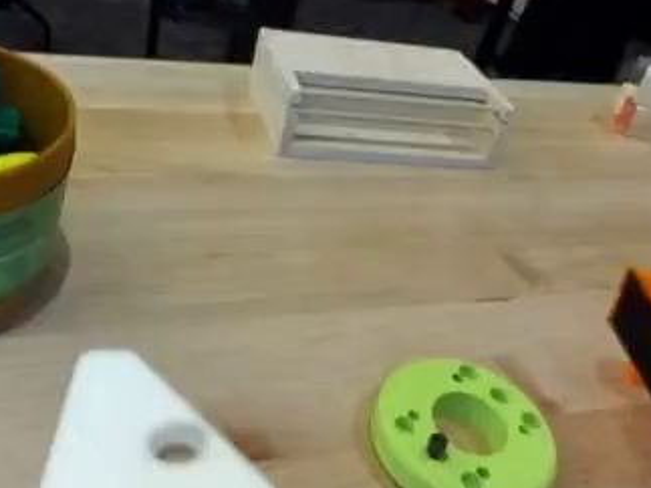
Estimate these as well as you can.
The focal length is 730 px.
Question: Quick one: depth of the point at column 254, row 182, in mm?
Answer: 511

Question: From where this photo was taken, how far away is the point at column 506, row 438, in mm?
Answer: 355

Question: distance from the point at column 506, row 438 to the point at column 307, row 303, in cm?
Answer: 13.3

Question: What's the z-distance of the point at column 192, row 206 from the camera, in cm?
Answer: 47.2

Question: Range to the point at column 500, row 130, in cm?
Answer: 58.8

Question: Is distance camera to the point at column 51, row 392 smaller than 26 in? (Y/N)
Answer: Y

